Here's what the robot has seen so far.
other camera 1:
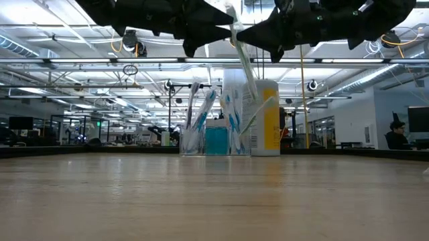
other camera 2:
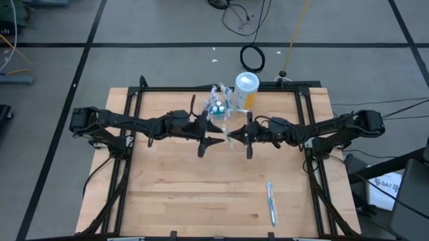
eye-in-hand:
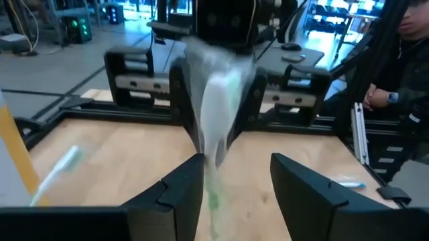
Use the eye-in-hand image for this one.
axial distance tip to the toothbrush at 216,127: 1.0 cm.
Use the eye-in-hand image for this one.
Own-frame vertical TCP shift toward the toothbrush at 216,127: Up.
